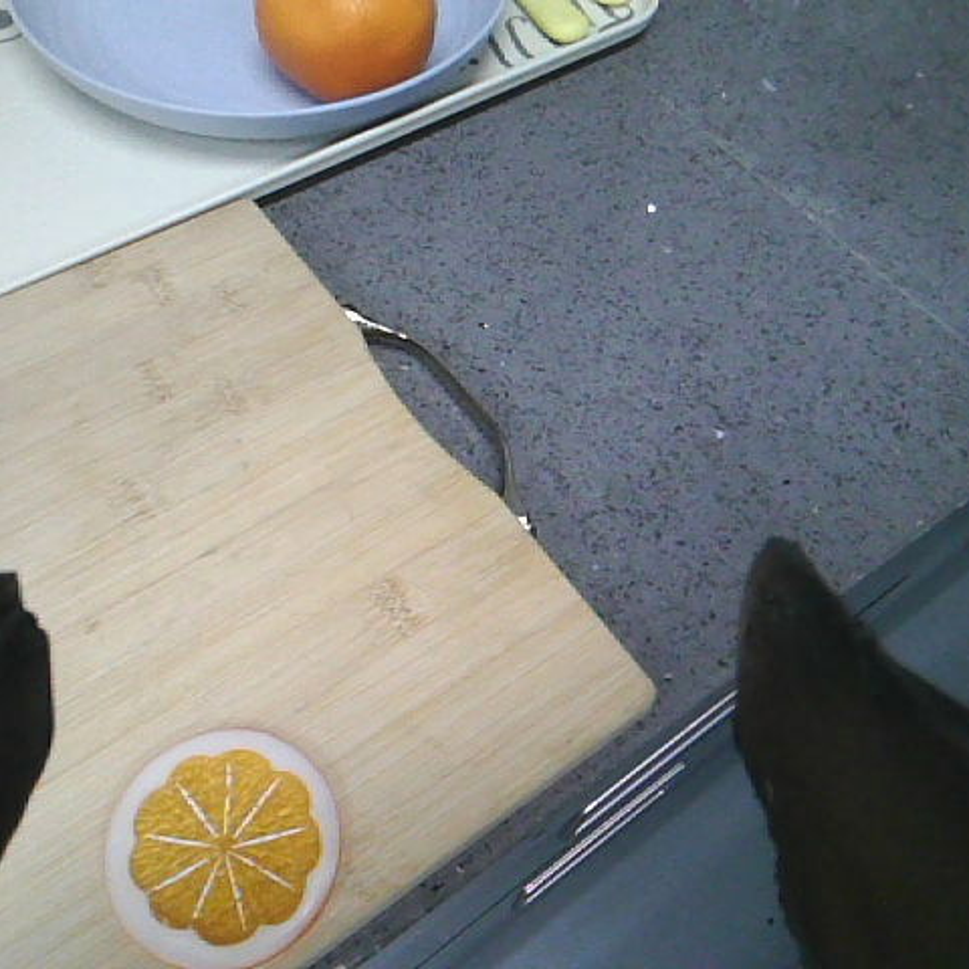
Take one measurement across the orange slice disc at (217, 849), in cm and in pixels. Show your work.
Actual span ≈ 5.7 cm
Edges: (108, 849), (338, 849)
Span in the image = 338 − 108 = 230 px
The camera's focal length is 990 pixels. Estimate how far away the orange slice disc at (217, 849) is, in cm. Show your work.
Depth = focal length × actual span / span in the image = 990 × 5.7 / 230 = 24.5 cm
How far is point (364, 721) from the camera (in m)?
0.271
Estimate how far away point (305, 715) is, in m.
0.271
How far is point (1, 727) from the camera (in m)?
0.090
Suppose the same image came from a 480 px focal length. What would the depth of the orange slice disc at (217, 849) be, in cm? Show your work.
Depth = focal length × actual span / span in the image = 480 × 5.7 / 230 = 11.9 cm
